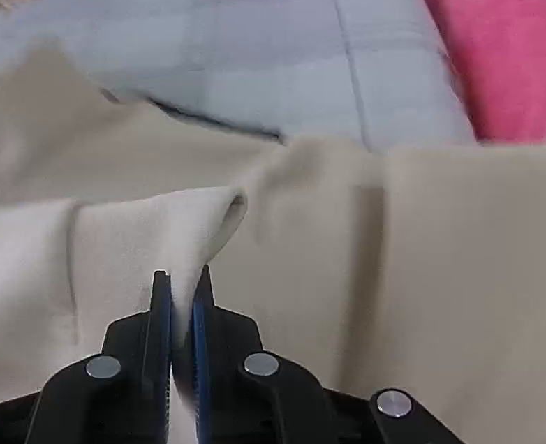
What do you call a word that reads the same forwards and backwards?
A word that reads the same in both directions is called a palindrome.

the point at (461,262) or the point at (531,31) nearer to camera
point at (461,262)

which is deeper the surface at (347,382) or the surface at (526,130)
surface at (526,130)

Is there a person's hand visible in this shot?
No, there isn't.

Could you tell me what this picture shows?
A black two-fingered gripper is pinching a fold of cream-coloured cloth, with a pale bluish-grey fabric and something bright pink behind it.

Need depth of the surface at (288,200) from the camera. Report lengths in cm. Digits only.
21.7

